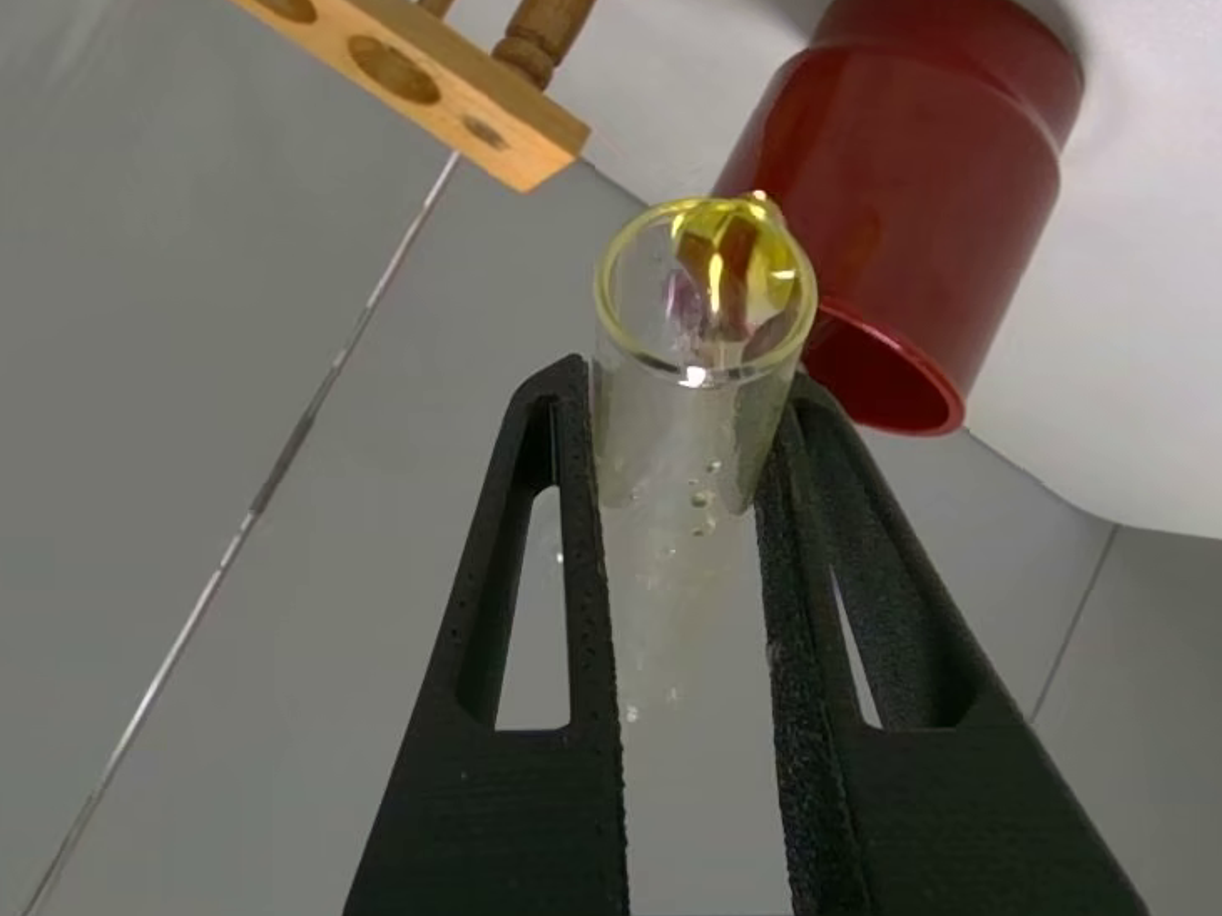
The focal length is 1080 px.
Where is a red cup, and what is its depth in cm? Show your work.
Location: (910, 122)
Edge pixels: (744, 132), (1030, 250)
Apparent size = sqrt((1030 - 744)^2 + (250 - 132)^2) = 309 px
Actual size ≈ 7.3 cm
Distance from the camera = focal length * actual size / apparent size = 1080 * 7.3 / 309 = 25.5 cm
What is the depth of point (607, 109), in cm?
41.1
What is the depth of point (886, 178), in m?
0.239
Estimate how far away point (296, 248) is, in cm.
42.8
